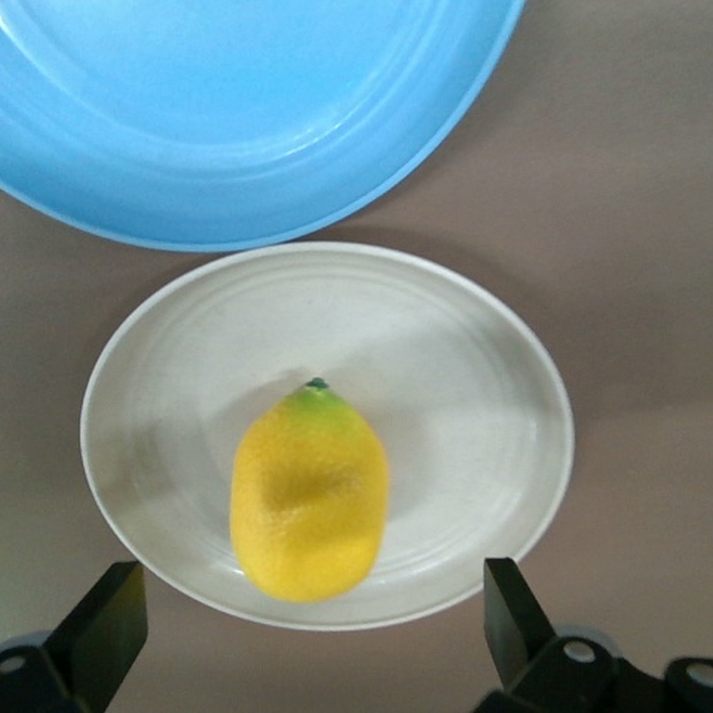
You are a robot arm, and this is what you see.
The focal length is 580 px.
Query: Is the blue plate at (202, 104) right of the gripper or left of it? It may not be in the frame, in which case answer "skip".
Result: left
Query: At which pixel can you see the yellow lemon, and how far away, in mm? It may not be in the frame, in which case answer "skip".
Result: (309, 498), 198 mm
Query: Is there a beige plate in this image?
Result: yes
